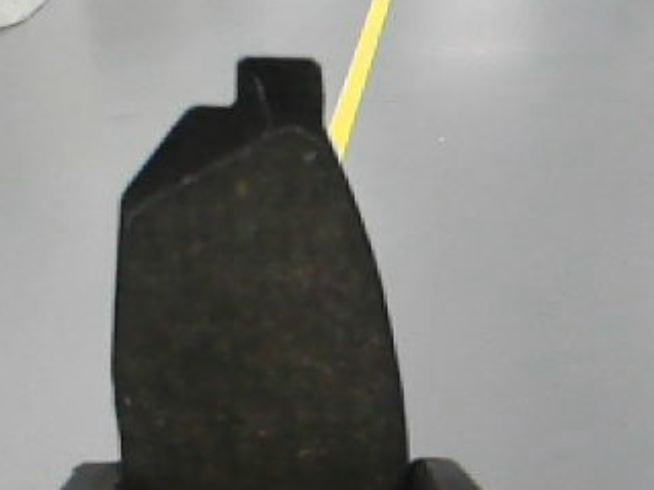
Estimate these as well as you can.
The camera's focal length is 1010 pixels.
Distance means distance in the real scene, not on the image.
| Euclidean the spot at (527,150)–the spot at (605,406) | 0.86 m |
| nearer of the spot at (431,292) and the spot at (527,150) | the spot at (431,292) |
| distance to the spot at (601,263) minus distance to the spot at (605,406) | 0.33 m |
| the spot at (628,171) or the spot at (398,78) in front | the spot at (628,171) |
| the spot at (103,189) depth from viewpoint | 2.33 m |
